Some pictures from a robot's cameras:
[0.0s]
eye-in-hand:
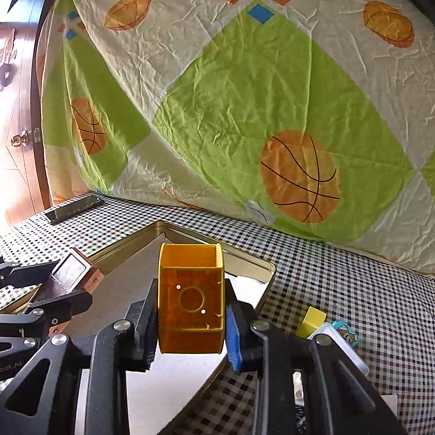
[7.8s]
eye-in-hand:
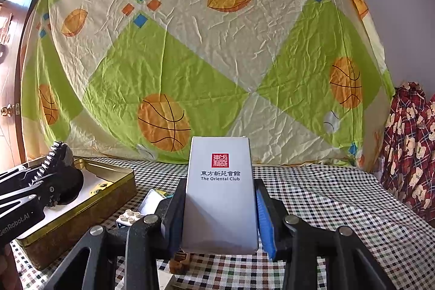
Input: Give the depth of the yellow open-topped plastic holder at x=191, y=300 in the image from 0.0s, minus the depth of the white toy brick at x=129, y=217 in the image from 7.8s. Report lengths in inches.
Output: -4.6
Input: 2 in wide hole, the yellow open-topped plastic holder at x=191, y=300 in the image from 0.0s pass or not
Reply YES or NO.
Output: YES
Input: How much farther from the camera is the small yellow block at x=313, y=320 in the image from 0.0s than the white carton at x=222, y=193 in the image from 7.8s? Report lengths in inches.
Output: 3.5
